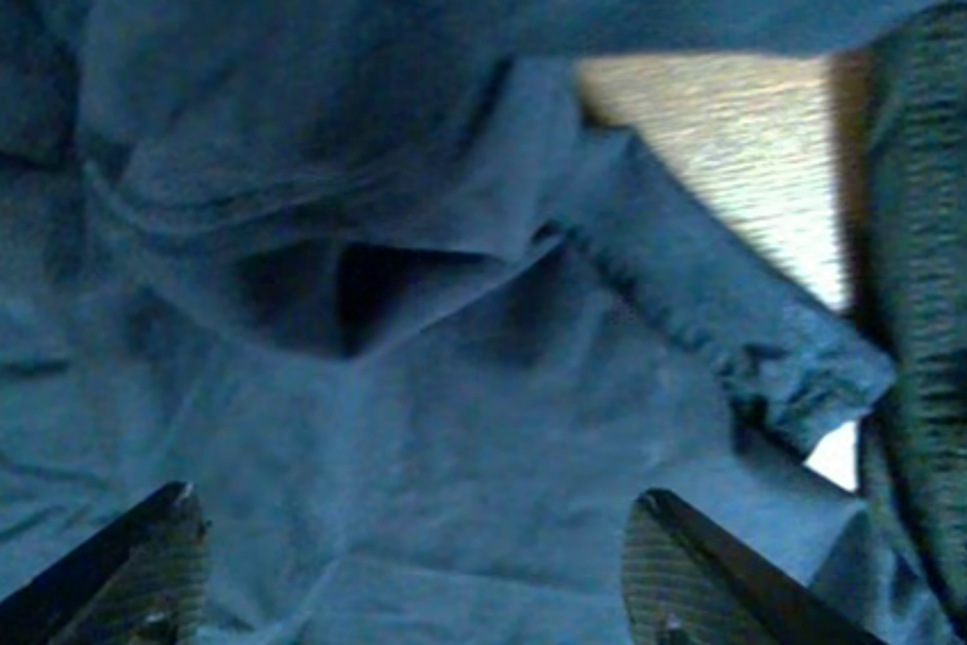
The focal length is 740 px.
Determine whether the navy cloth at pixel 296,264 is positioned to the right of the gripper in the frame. No
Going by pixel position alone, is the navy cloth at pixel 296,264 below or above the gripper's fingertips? Above
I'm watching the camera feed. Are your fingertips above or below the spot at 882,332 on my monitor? Below
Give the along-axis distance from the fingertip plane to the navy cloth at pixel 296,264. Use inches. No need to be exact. Roughly 4 inches
